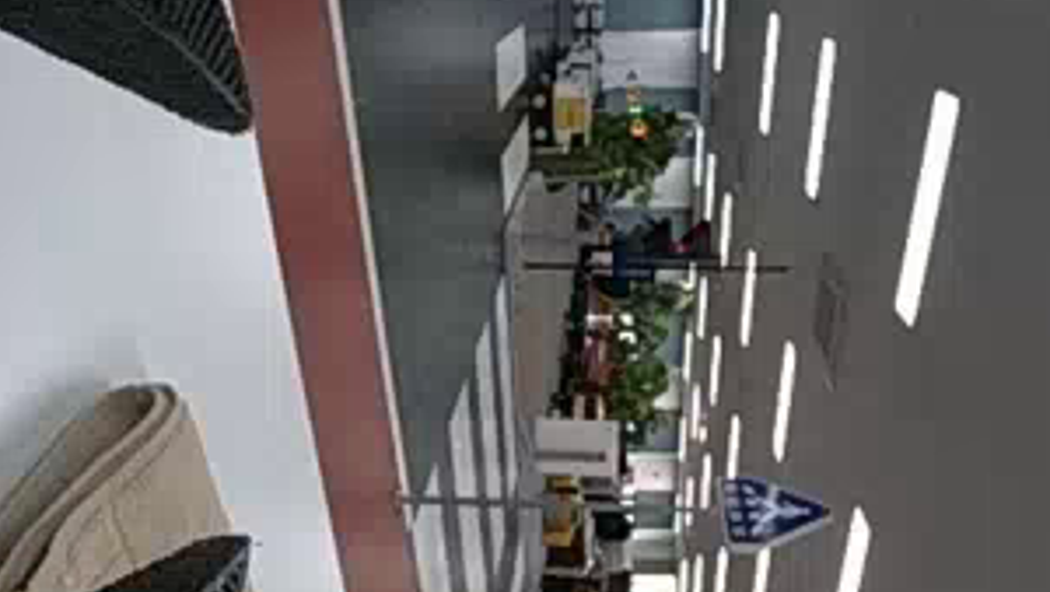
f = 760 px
Suppose a fan blew on the blue-and-white triangular sign from the side that faces the centre of the picture. Which way would it get pushed, right or left? Answer: Right
Which way should the camera pan to push the blue-and-white triangular sign further from the centre of the view, right or left? Answer: Left
